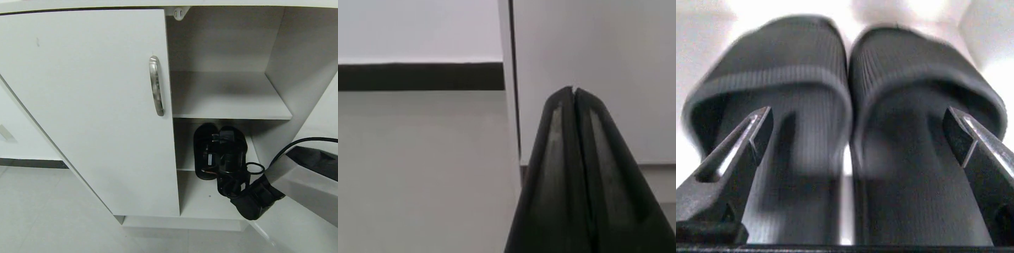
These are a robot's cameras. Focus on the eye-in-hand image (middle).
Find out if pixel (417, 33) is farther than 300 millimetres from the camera Yes.
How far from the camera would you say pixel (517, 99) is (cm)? 37.6 centimetres from the camera.
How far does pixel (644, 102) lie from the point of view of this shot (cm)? Roughly 37.7 centimetres from the viewpoint.
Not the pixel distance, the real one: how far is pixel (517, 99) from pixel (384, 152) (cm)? They're about 33.1 centimetres apart.
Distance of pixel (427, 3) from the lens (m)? Maybe 0.570 metres.
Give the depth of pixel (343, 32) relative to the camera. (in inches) Roughly 24.3 inches from the viewpoint.
